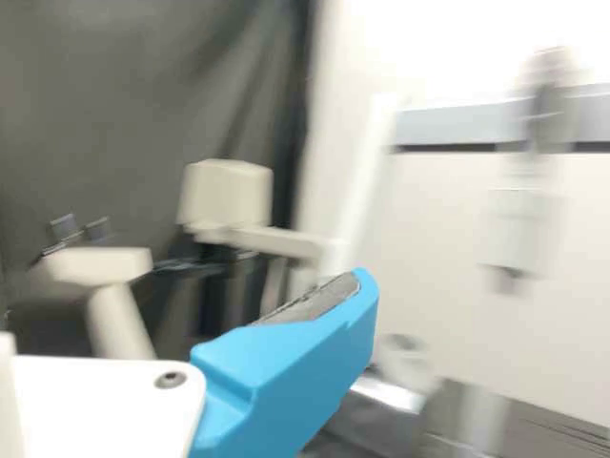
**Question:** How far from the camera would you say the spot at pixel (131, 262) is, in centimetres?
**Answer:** About 54.3 cm

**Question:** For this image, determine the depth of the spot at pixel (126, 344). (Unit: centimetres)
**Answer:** About 50.6 cm

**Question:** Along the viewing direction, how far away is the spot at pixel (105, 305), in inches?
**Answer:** About 20.6 in

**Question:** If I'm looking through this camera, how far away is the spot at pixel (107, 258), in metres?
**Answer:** About 0.529 m

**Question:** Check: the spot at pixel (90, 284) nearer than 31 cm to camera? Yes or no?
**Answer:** No

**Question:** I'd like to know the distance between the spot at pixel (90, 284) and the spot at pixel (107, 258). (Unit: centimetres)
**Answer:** About 3.7 cm

